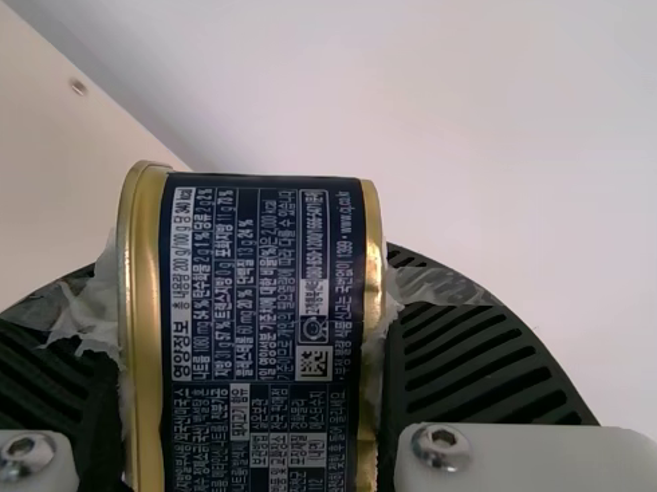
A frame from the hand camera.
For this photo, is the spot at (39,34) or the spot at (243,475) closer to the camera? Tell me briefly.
Closer: the spot at (243,475)
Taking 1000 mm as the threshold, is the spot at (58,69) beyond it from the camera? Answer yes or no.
no
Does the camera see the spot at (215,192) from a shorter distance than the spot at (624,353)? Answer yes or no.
yes
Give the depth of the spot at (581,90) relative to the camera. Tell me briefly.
Maybe 532 mm.
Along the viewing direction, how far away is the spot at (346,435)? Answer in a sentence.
That's 102 mm.
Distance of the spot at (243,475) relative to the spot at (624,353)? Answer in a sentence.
My estimate is 694 mm.
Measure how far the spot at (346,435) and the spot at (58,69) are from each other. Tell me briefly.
482 mm or so.
